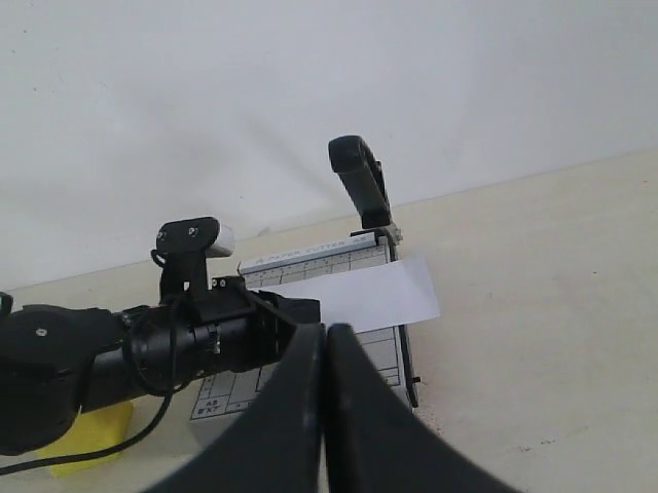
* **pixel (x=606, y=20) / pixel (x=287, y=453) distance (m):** 0.622
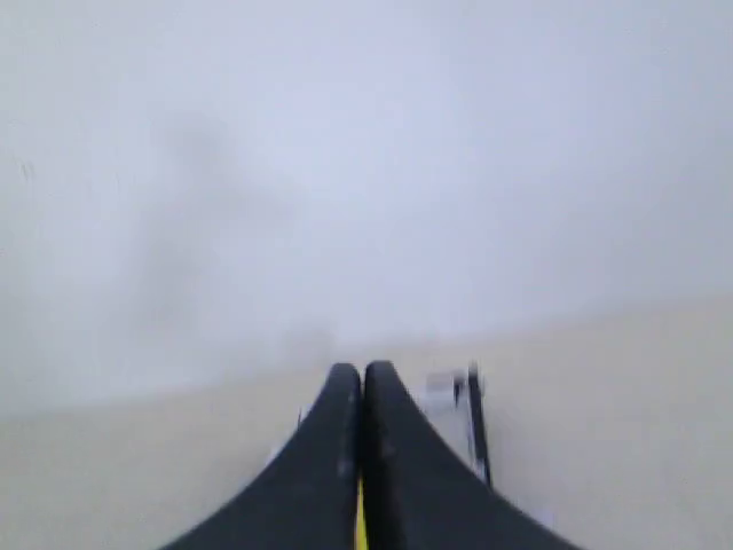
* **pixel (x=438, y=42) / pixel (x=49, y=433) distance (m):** 0.522
